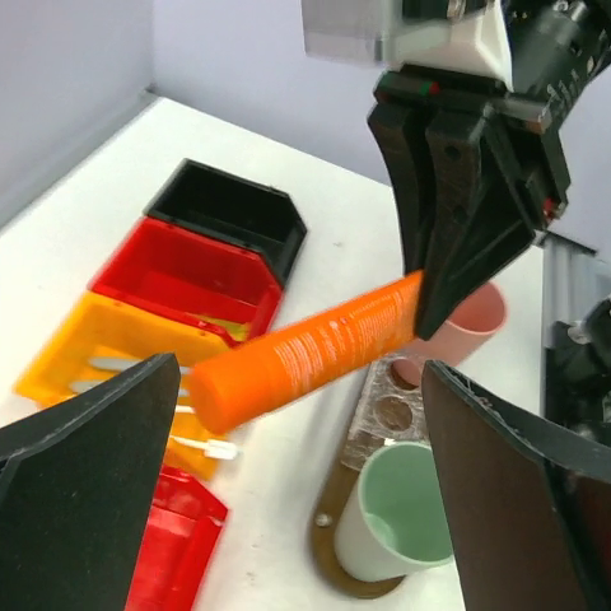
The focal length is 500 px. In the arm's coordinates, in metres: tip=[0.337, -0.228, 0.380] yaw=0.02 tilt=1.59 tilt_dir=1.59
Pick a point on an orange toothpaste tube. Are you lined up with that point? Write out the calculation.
Orange toothpaste tube: at (250, 381)
Going straight down, the gripper lands at: (230, 600)
Gap right in the picture: about -0.013 m, after correcting for the viewing angle (in raw pixels, the point is right of the landing spot)
Gap up in the picture: about 0.017 m
Picture right, in the arm's axes = (cos(yaw), sin(yaw)) = (cos(0.02), sin(0.02)) = (1.000, 0.020)
Picture up, in the arm's axes = (-sin(yaw), cos(yaw)) = (-0.020, 1.000)
Move = gap right * picture right + gap up * picture up = -0.013 * (1.000, 0.020) + 0.017 * (-0.020, 1.000) = (-0.013, 0.017) m
Goal = tip + move = (0.337, -0.228) + (-0.013, 0.017) = (0.324, -0.211) m
Length of the move = sqrt((-0.013)^2 + 0.017^2) = 0.021 m
Lined up (within 0.02 m)? 0.021 >= 0.02, so no
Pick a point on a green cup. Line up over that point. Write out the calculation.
Green cup: at (386, 512)
Going straight down, the gripper lands at: (230, 600)
Gap right in the picture: about 0.130 m
Gap up in the picture: about 0.071 m
Picture right, in the arm's axes = (cos(yaw), sin(yaw)) = (cos(0.02), sin(0.02)) = (1.000, 0.020)
Picture up, in the arm's axes = (-sin(yaw), cos(yaw)) = (-0.020, 1.000)
Move = gap right * picture right + gap up * picture up = 0.130 * (1.000, 0.020) + 0.071 * (-0.020, 1.000) = (0.129, 0.074) m
Goal = tip + move = (0.337, -0.228) + (0.129, 0.074) = (0.466, -0.154) m
Length of the move = sqrt(0.129^2 + 0.074^2) = 0.149 m
Lined up to begin with (within 0.02 m)? 0.149 >= 0.02, so no
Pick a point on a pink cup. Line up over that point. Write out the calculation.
Pink cup: at (479, 317)
Going straight down, the gripper lands at: (230, 600)
Gap right in the picture: about 0.223 m
Gap up in the picture: about 0.255 m
Picture right, in the arm's axes = (cos(yaw), sin(yaw)) = (cos(0.02), sin(0.02)) = (1.000, 0.020)
Picture up, in the arm's axes = (-sin(yaw), cos(yaw)) = (-0.020, 1.000)
Move = gap right * picture right + gap up * picture up = 0.223 * (1.000, 0.020) + 0.255 * (-0.020, 1.000) = (0.218, 0.259) m
Goal = tip + move = (0.337, -0.228) + (0.218, 0.259) = (0.555, 0.031) m
Length of the move = sqrt(0.218^2 + 0.259^2) = 0.339 m
Lined up to begin with (within 0.02 m)? 0.339 >= 0.02, so no
